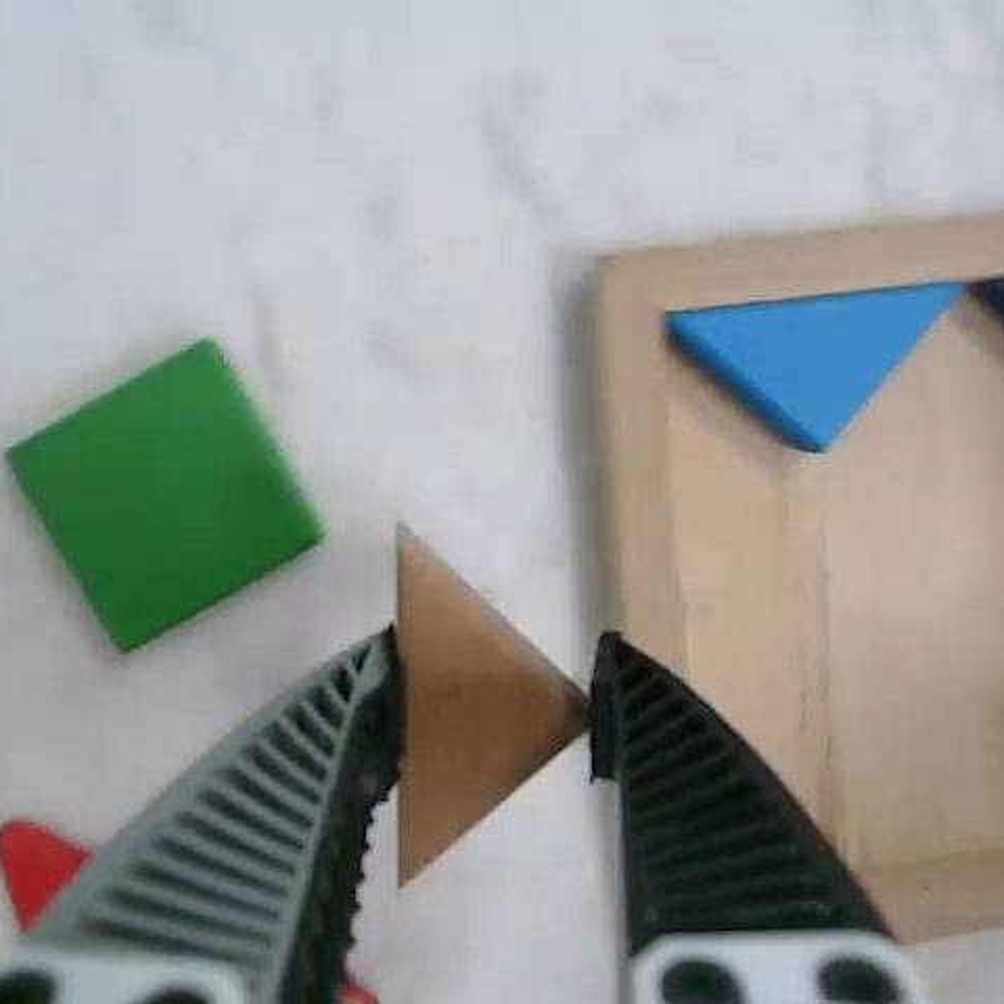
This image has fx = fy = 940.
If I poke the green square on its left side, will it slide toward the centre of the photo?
yes
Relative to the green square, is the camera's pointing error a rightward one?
yes
